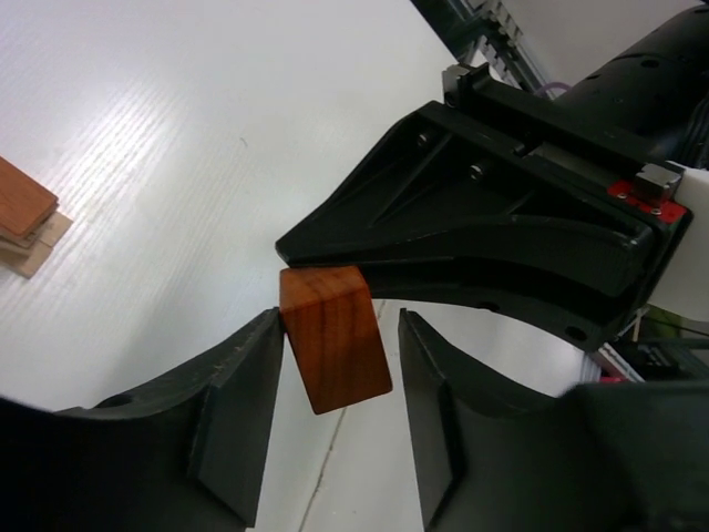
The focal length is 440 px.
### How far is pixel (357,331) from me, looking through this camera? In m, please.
0.143 m

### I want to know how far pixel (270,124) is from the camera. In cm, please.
45.5 cm

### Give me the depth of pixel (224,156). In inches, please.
16.5 in

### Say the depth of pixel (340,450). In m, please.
0.464 m

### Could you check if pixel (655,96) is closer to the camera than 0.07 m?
nope

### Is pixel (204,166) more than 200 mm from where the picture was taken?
yep

